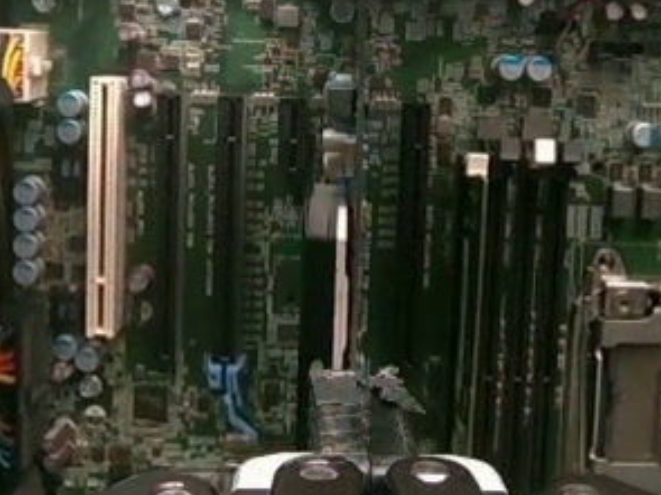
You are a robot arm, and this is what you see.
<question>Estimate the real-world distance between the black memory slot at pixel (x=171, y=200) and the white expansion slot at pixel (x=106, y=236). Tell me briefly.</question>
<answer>Looks like 2.4 cm.</answer>
